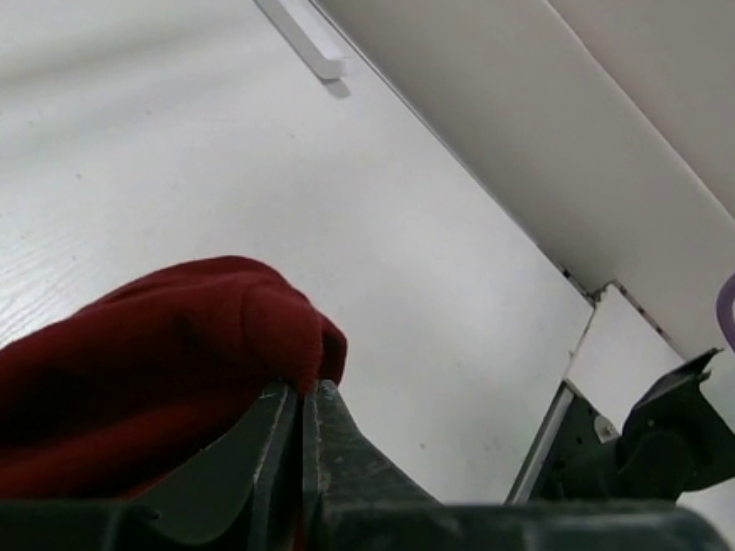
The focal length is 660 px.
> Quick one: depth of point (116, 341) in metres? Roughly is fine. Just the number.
0.16
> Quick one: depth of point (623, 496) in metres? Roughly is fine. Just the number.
0.43
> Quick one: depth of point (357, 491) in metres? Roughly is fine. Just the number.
0.08
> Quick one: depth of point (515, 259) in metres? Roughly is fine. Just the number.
0.65
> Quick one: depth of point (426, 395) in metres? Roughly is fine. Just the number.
0.48
